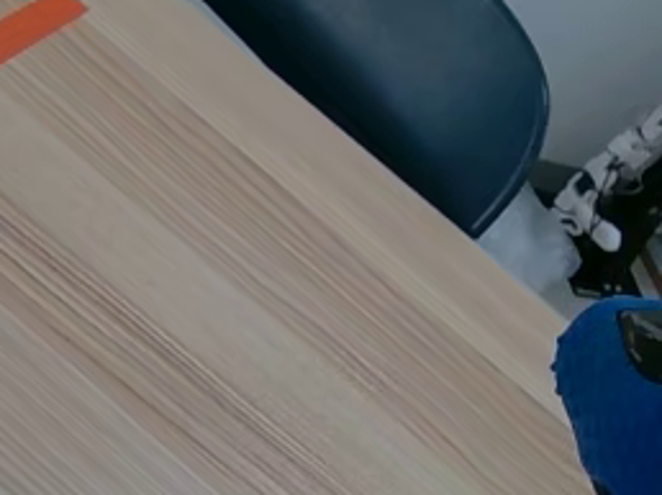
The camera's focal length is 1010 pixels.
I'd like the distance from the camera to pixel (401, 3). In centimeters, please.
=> 60.8 centimeters
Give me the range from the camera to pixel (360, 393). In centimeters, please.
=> 46.8 centimeters
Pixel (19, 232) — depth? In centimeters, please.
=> 41.7 centimeters
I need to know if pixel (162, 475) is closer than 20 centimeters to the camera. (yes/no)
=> No
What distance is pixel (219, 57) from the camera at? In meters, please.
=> 0.558 meters
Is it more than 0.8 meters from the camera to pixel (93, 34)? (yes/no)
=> No
